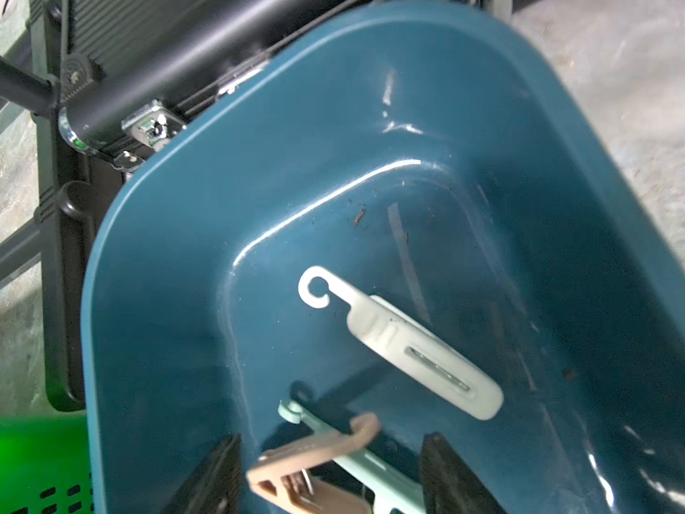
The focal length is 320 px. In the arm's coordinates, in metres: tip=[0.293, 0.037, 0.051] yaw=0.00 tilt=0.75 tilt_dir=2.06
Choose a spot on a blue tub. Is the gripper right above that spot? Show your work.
Blue tub: pixel (411, 119)
Spot straight below the gripper: (359, 422)
Error right in the image: about 0.027 m
Error up in the image: about 0.105 m
Image right, in the arm's axes = (cos(yaw), sin(yaw)) = (cos(0.00), sin(0.00)) = (1.000, 0.000)
Image up, in the arm's axes = (-sin(yaw), cos(yaw)) = (0.000, 1.000)
Move = error right * image right + error up * image up = 0.027 * (1.000, 0.000) + 0.105 * (0.000, 1.000) = (0.027, 0.105) m
Goal = tip + move = (0.293, 0.037) + (0.027, 0.105) = (0.320, 0.142) m
Distance to move = sqrt(0.027^2 + 0.105^2) = 0.108 m
Lined up (within 0.02 m)? 0.108 >= 0.02, so no
